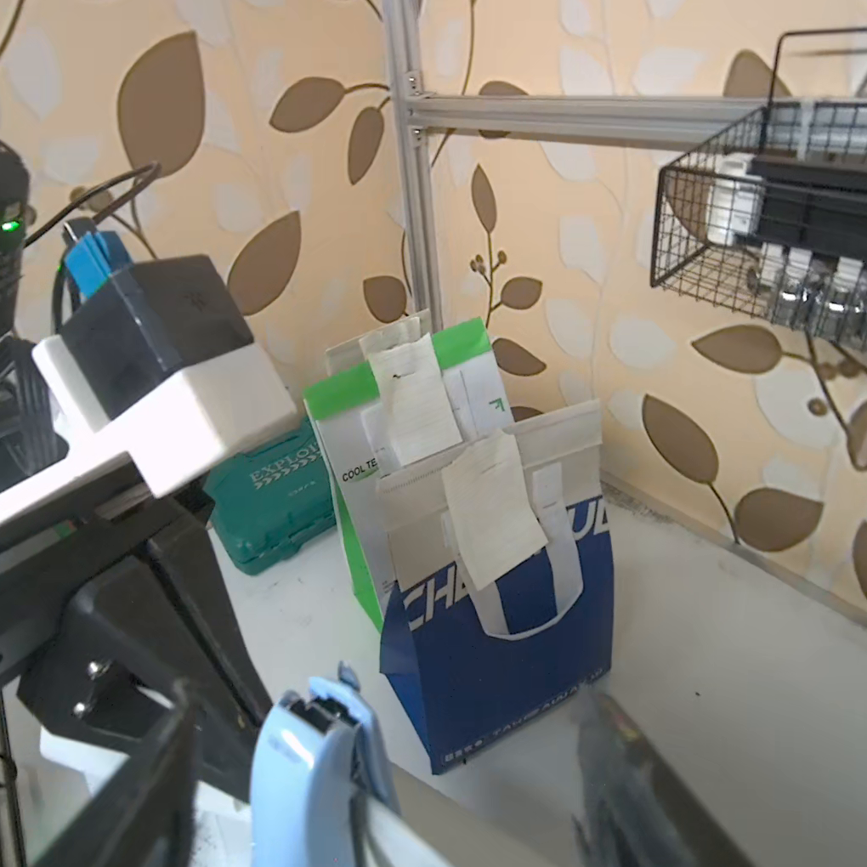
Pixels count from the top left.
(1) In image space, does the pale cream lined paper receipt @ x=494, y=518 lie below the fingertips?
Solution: No.
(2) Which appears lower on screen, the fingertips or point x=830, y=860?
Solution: In the picture, point x=830, y=860 appears lower than the fingertips.
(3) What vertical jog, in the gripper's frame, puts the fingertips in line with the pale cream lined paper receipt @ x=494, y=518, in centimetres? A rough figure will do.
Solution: It's 18cm down.
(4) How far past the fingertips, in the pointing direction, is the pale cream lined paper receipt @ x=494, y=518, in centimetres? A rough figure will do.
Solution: Something like 29cm.
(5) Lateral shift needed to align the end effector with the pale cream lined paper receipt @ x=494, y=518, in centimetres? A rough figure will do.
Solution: From here, 8cm to the right.
